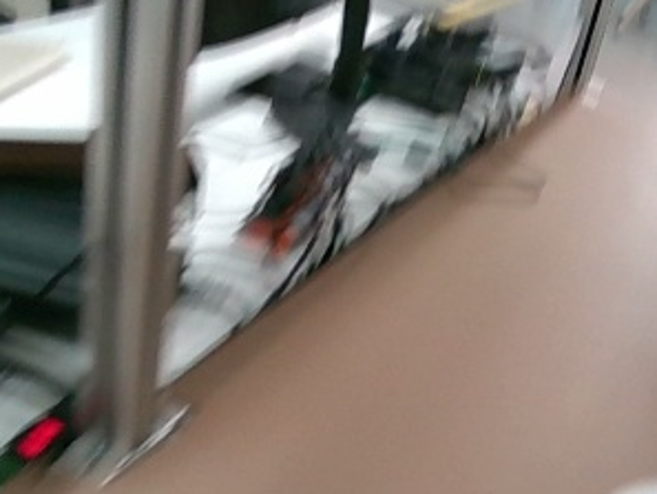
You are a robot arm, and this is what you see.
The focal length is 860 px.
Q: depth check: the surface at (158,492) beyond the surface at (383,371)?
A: no
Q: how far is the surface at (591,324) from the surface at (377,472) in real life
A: 13.2 inches
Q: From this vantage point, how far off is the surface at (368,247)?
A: 37.9 inches
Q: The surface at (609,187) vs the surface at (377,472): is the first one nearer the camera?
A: no
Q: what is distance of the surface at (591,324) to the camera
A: 34.9 inches
